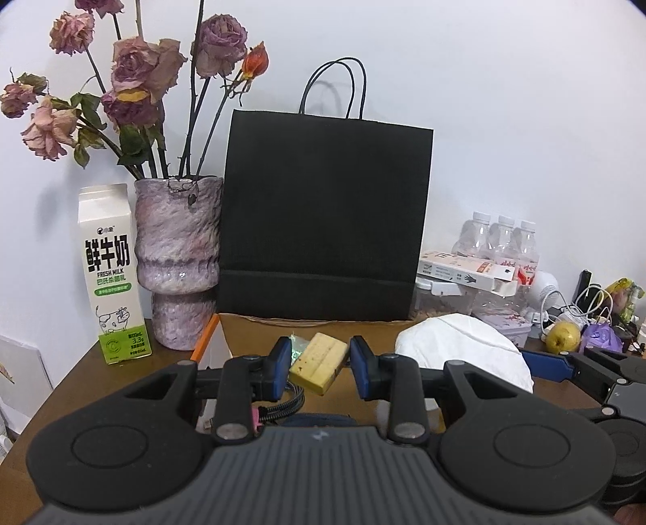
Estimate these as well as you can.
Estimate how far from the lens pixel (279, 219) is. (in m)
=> 0.355 metres
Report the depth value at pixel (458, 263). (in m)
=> 0.408 metres
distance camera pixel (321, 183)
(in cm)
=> 34.8 centimetres
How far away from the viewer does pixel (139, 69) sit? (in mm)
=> 196 millimetres
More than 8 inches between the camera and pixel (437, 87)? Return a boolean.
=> true
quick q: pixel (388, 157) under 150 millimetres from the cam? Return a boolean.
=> false
